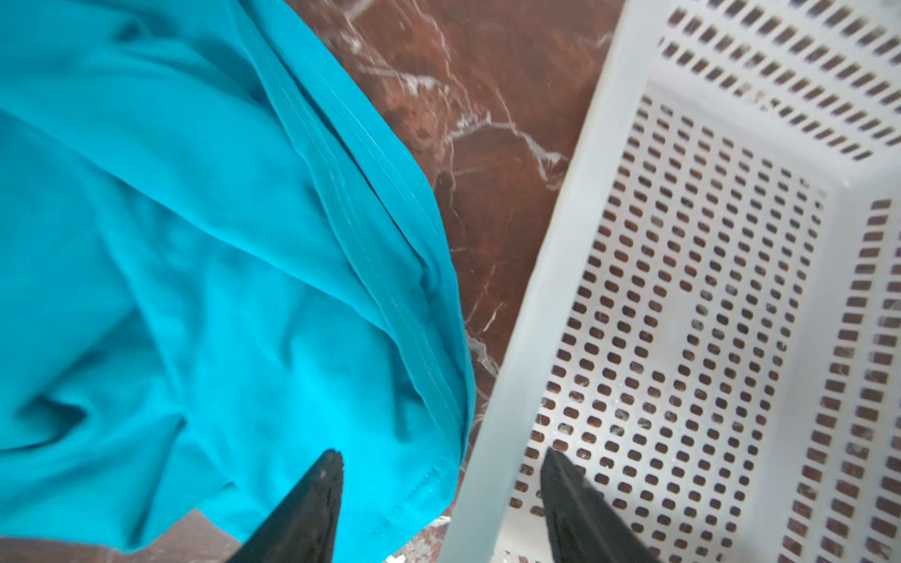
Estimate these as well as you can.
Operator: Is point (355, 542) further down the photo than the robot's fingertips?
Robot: Yes.
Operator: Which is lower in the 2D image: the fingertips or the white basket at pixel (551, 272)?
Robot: The fingertips.
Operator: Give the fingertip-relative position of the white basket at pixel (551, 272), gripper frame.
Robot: 32 mm right, 50 mm up, 18 mm forward.
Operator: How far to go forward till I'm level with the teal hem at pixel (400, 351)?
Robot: 56 mm.
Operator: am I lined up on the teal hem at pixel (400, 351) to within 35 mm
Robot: Yes.
